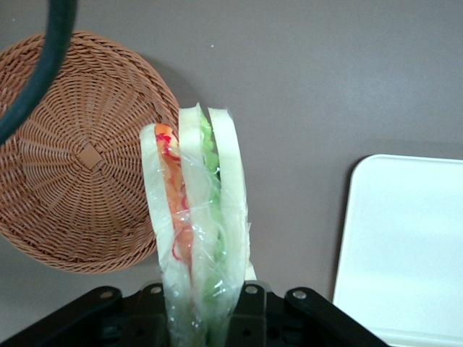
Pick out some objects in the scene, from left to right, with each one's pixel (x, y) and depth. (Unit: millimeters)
- brown wicker basket: [73, 198]; 387 mm
- white plastic tray: [400, 275]; 380 mm

